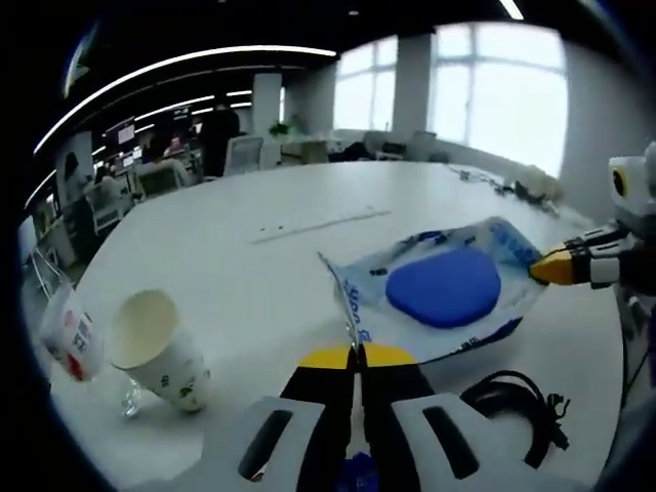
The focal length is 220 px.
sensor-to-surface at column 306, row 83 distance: 4290 mm
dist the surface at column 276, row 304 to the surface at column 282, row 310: 11 mm
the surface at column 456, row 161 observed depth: 2194 mm
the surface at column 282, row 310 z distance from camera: 213 mm
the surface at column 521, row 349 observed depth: 164 mm
